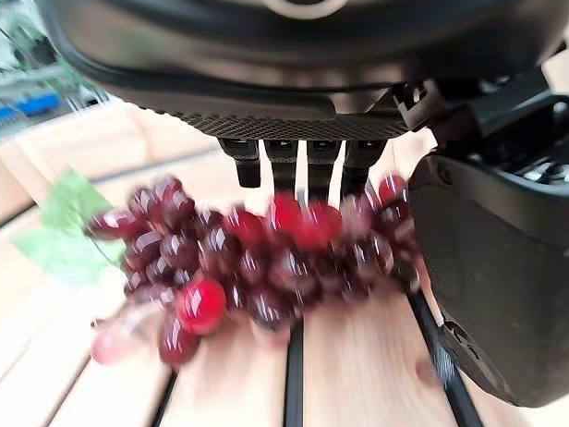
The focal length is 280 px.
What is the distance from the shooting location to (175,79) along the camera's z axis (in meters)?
0.058

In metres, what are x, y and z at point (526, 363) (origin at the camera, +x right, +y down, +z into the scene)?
(0.060, 0.037, 0.066)

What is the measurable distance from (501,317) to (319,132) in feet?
0.218

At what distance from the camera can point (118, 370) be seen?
0.545 ft

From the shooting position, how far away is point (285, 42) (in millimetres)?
48

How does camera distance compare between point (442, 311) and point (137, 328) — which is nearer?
point (442, 311)

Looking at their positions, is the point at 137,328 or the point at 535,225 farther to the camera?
the point at 137,328

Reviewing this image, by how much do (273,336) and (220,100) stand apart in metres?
0.112

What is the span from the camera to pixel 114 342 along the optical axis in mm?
165

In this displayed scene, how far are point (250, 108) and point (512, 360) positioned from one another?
3.56 inches

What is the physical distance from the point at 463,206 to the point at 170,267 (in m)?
0.137

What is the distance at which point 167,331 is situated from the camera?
0.423ft

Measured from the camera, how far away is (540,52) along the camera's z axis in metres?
0.048

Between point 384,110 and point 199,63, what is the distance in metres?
0.043

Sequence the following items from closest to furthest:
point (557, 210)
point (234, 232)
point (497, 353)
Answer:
point (557, 210) < point (497, 353) < point (234, 232)

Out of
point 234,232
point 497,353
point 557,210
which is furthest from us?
point 234,232

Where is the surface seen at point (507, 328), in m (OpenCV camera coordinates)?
(0.055, 0.028, 0.066)

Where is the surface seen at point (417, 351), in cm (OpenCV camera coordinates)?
(5.8, 6.0, 11.9)

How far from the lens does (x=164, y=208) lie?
155mm

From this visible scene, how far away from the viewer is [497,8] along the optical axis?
0.140 feet

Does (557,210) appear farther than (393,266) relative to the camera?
No

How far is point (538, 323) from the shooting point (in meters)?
0.059

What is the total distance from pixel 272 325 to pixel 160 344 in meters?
0.051
